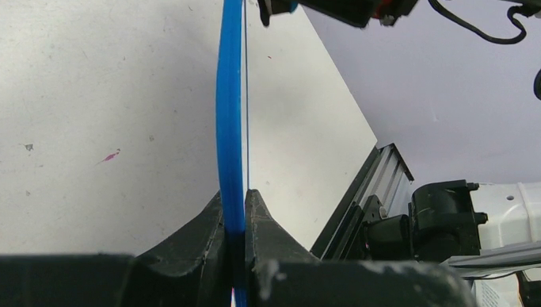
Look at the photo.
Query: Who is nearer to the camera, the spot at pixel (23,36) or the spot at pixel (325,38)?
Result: the spot at pixel (23,36)
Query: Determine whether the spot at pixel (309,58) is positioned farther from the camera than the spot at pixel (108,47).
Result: yes
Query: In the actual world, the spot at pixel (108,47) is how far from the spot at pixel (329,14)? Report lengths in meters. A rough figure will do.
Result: 0.19 meters
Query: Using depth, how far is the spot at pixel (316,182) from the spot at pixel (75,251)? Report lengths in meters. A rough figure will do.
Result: 0.32 meters
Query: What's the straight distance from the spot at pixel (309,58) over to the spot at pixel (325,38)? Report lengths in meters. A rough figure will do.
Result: 0.14 meters
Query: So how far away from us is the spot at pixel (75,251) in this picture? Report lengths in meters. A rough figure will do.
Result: 0.21 meters
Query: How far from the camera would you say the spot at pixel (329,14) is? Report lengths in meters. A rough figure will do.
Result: 0.25 meters
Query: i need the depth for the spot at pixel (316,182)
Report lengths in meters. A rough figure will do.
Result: 0.47 meters
